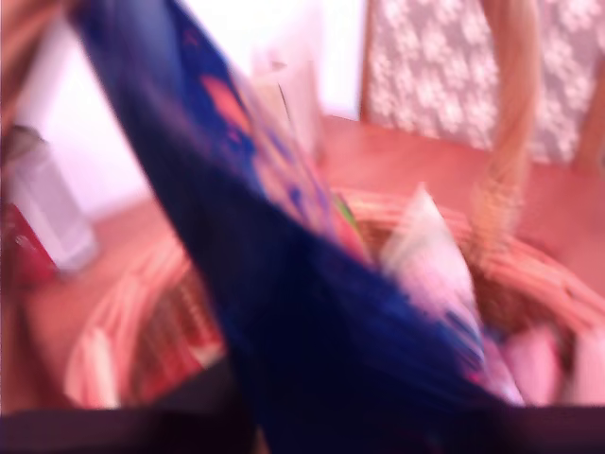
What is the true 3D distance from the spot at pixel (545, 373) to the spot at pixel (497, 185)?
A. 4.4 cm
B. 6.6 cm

B

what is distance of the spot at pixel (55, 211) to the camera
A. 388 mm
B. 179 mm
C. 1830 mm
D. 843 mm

A

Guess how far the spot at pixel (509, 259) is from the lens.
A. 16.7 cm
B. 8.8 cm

A

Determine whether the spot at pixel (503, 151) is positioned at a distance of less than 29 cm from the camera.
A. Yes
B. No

A

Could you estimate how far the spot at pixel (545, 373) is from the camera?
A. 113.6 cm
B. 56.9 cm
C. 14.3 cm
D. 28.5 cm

C

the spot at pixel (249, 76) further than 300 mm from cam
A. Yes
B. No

A

